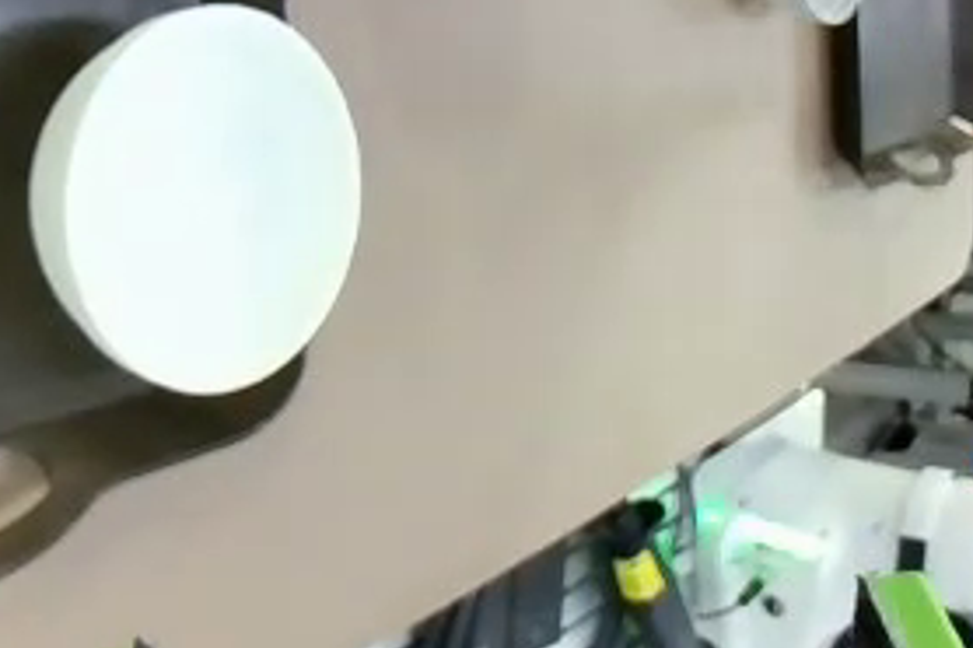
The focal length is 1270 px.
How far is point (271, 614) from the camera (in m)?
0.457
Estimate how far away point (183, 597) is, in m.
0.425
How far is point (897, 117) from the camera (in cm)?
91.4
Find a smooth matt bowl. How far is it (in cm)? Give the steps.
Location: (197, 197)
Endpoints: (196, 8), (196, 394)
Size in pixels = 394 − 8 = 386 px
Physical size ≈ 11.0 cm
Depth = focal length × physical size / size in pixels = 1270 × 11.0 / 386 = 36.2 cm
